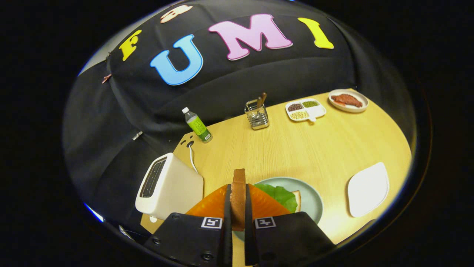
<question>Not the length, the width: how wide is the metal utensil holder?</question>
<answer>8.0 cm</answer>
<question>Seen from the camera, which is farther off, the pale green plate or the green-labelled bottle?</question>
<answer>the green-labelled bottle</answer>
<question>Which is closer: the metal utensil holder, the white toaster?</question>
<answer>the white toaster</answer>
